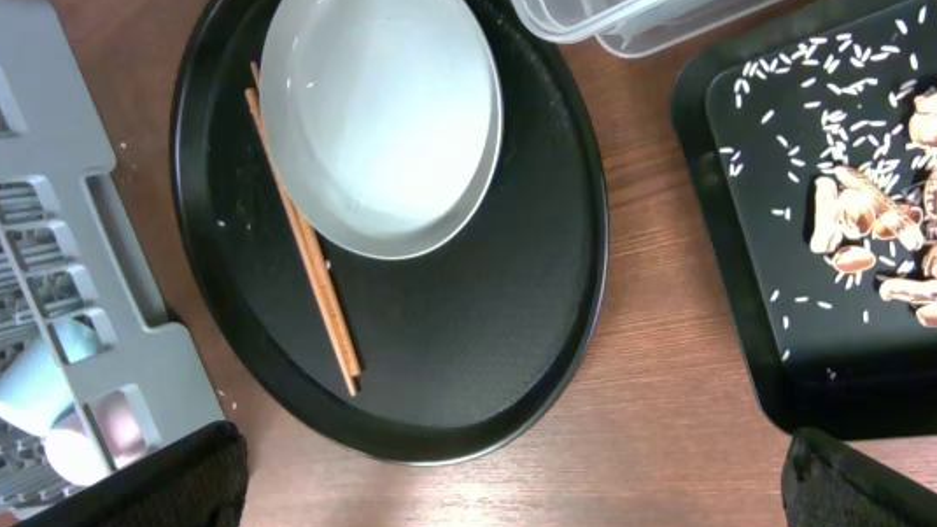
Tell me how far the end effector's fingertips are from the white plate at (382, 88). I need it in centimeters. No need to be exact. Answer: Close to 31 centimeters.
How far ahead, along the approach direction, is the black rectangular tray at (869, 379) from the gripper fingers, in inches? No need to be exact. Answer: 6 inches in the pointing direction.
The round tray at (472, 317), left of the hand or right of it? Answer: Left.
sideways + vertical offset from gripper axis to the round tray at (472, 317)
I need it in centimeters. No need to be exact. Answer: The gripper should go 3 centimeters left and 13 centimeters down.
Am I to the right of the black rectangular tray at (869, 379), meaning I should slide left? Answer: no
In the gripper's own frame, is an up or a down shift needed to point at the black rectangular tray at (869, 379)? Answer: Move the gripper down.
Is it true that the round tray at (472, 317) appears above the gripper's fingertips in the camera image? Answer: Yes.
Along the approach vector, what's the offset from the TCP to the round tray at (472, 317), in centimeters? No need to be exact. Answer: Still 25 centimeters.
